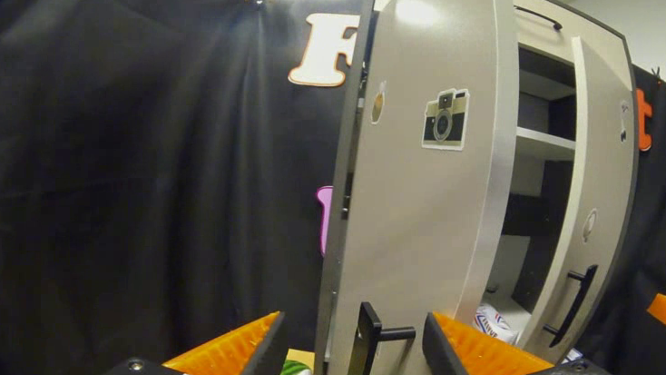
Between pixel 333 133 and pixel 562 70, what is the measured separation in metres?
0.633

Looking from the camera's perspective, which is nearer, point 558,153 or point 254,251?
point 558,153

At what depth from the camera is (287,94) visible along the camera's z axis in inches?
33.01

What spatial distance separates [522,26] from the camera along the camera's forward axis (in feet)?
1.016

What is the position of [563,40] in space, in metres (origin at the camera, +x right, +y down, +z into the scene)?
(0.368, -0.279, 0.302)

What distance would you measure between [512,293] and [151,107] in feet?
3.384

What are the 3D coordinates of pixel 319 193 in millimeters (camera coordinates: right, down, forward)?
(-40, 22, 867)

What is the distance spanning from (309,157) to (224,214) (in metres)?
0.323

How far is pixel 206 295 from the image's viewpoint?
0.743m

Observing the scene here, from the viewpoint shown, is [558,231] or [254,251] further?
[254,251]

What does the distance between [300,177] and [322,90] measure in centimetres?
30.5

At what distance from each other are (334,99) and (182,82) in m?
0.436

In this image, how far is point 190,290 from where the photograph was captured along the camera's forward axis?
703 millimetres

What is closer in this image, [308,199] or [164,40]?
[164,40]

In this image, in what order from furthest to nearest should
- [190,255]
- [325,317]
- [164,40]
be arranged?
1. [190,255]
2. [164,40]
3. [325,317]

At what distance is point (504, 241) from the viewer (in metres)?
0.626

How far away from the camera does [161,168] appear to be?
57.4 centimetres

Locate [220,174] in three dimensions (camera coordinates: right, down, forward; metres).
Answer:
(-0.326, -0.042, 0.799)

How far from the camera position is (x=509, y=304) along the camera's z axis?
1.932 ft

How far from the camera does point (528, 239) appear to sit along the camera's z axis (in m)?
0.617

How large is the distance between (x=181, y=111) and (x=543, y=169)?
918 mm

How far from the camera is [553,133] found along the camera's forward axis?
0.562 meters

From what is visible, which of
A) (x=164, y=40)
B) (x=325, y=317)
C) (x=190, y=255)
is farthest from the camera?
(x=190, y=255)
